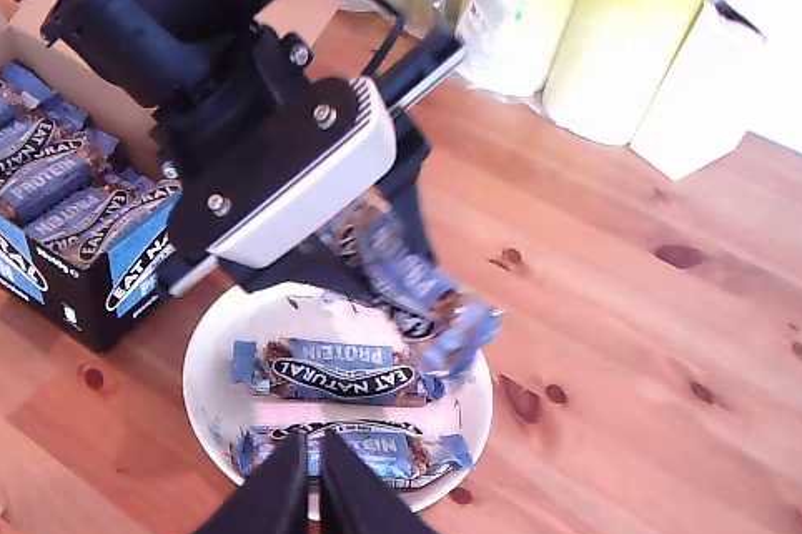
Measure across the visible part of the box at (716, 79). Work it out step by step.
True span ≈ 7.9 cm
Edge pixels: (676, 59), (757, 101)
Apparent span = √((757 − 676)² + (101 − 59)²) = 91 px
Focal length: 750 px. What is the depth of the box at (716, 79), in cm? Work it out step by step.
Depth = focal length × true span ÷ apparent span = 750 × 7.9 ÷ 91 = 65.1 cm
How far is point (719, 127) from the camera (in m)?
0.66
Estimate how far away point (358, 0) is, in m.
0.82
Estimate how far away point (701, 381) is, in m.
0.54
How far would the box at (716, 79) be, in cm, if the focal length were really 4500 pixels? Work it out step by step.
Depth = focal length × true span ÷ apparent span = 4500 × 7.9 ÷ 91 = 390.7 cm
